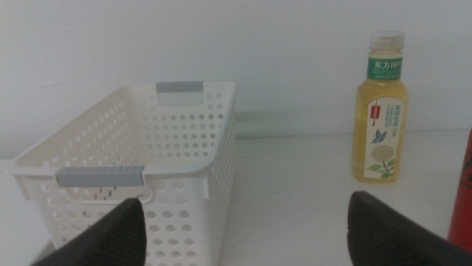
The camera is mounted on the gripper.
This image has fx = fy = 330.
(1) Compute the depth of the bottle at pixel (382, 91) in camera coordinates. Report lengths in centimeters. Round it.
Solution: 43 centimetres
(2) Need to know how long the bottle at pixel (382, 91) is before moving on. Report lengths in centimeters. Round it.
Solution: 20 centimetres
